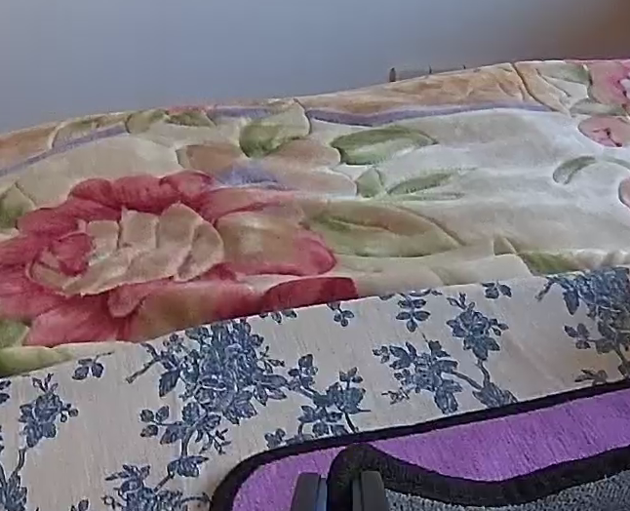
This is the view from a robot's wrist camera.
For this image, is the spot at (434,338) less than 20 cm away from the camera?
A: Yes
B: No
Answer: B: No
Please tell me whether the spot at (322,464) or the spot at (568,90) is farther from the camera.
A: the spot at (568,90)
B: the spot at (322,464)
Answer: A: the spot at (568,90)
Is the spot at (233,193) farther from the camera than the spot at (239,315)?
A: Yes
B: No
Answer: A: Yes
So how far away from us is the spot at (255,276) in this picture?
A: 23.0 cm
B: 47.9 cm
Answer: B: 47.9 cm
